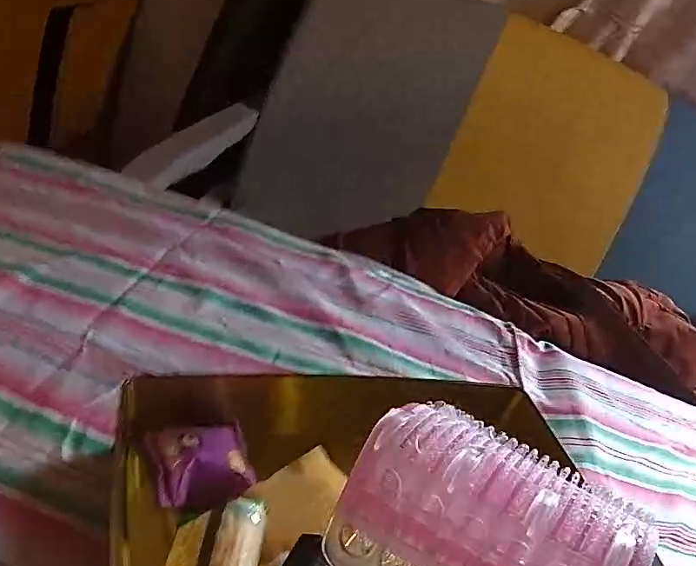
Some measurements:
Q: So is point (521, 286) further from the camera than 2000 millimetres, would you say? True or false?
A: False
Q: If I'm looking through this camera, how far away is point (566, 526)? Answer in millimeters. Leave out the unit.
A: 84
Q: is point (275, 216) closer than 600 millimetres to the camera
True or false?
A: False
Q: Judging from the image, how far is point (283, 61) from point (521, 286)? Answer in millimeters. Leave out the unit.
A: 653
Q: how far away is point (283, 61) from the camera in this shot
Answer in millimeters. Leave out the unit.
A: 987
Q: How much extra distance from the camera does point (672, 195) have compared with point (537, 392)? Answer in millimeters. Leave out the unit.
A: 473
